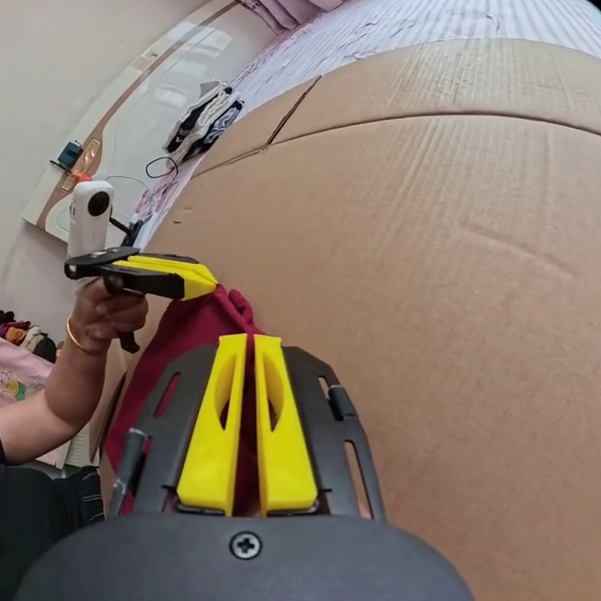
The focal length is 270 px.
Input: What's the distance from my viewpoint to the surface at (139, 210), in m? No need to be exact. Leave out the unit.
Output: 1.45
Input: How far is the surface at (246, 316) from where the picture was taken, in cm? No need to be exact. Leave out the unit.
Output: 29
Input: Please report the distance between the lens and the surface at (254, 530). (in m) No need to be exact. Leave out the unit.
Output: 0.04
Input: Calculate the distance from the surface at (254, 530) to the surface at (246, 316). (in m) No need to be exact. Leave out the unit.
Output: 0.25
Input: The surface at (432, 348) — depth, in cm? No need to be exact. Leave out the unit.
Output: 19
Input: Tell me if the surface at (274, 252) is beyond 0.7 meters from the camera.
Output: no
